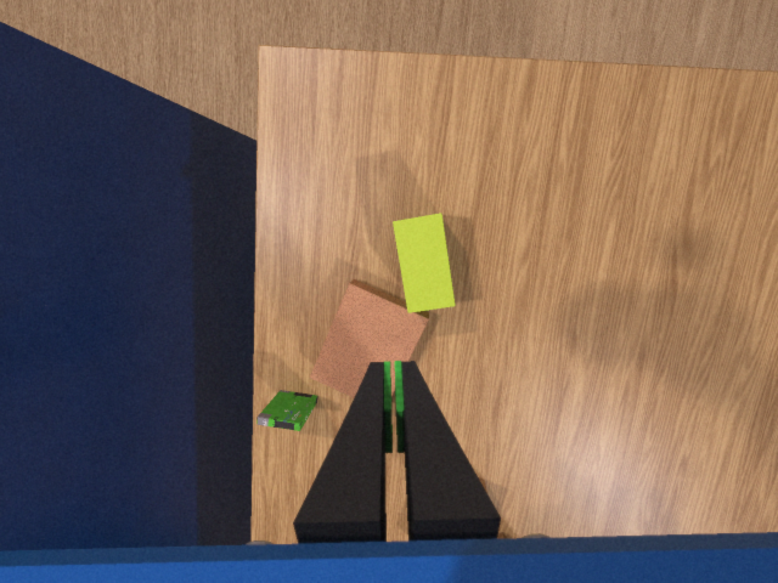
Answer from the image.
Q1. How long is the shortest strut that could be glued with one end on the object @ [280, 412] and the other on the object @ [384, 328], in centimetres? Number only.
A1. 3

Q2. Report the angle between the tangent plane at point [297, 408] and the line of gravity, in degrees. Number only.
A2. 0

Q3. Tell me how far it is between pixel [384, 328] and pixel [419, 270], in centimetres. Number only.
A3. 9

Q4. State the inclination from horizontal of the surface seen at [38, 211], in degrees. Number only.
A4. 90

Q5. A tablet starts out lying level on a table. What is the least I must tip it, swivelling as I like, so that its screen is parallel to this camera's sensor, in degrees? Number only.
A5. 12

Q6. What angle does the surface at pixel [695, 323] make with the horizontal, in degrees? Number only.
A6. 0

